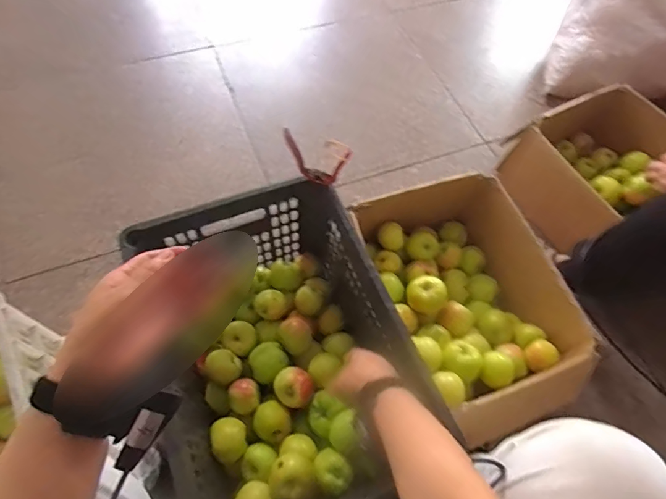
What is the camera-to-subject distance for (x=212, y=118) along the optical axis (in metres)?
1.16

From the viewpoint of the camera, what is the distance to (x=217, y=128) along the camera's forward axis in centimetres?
113.8

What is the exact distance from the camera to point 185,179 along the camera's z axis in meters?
1.08

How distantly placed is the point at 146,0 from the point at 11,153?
26.57 inches

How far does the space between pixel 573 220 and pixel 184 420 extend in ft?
2.83

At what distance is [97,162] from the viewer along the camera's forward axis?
1.09 meters

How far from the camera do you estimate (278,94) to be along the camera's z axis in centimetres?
117.3

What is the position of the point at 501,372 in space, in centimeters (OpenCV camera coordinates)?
(28.0, 20.5, 70.3)

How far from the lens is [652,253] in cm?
65.9

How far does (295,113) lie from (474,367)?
0.77m

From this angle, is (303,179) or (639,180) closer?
(303,179)

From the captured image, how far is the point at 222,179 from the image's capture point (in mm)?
1070

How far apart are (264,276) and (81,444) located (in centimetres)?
54.4

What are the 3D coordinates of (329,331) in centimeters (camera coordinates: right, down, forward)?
(-0.7, 16.6, 84.9)

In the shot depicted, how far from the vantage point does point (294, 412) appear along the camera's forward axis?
2.371ft

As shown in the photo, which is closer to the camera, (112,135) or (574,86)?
(112,135)

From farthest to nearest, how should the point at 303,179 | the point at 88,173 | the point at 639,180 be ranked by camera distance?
the point at 88,173 > the point at 639,180 > the point at 303,179

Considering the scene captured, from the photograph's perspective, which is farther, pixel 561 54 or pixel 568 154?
pixel 561 54

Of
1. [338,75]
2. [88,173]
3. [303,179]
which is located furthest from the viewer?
[338,75]

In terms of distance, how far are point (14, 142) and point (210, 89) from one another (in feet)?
1.68

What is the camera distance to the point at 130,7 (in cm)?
137.8

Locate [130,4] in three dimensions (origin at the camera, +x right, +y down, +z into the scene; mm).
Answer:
(-659, -796, 1374)
